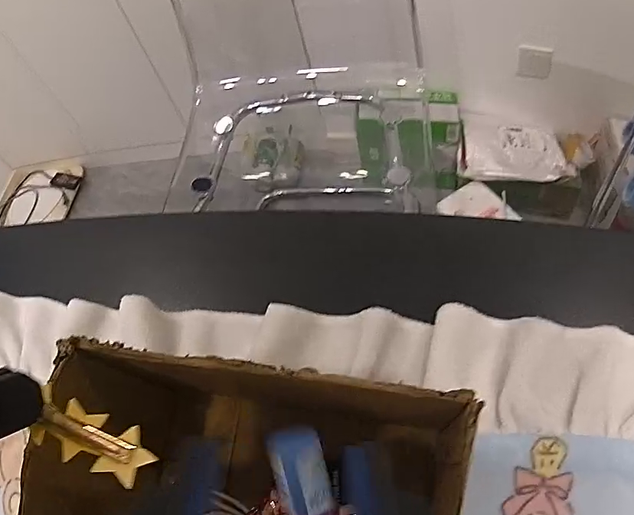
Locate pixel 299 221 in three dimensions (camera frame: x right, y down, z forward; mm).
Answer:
(-14, -30, 390)

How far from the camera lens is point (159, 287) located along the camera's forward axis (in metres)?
0.381

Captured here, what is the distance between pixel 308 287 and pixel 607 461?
24.9cm

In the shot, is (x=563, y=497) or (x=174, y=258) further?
(x=174, y=258)

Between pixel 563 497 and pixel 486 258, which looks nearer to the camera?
pixel 563 497

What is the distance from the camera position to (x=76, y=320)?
1.174ft

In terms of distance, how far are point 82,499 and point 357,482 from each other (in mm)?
203

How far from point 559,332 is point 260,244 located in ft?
0.786

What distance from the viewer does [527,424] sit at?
0.263 metres

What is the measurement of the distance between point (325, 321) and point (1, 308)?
30.9 cm

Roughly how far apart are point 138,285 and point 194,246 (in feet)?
0.193

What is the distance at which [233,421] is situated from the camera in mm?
295

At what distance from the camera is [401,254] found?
35.8 cm

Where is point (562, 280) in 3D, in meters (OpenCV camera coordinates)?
(0.182, 0.010, 0.317)

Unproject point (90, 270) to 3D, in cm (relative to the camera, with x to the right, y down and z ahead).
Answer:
(-20.7, 0.7, 40.0)

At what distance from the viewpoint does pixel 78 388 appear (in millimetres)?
223

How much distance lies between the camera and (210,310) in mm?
363

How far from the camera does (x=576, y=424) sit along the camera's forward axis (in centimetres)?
25.3

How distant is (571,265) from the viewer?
32.1 cm

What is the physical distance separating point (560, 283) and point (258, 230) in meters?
0.244

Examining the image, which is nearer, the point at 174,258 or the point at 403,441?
the point at 403,441
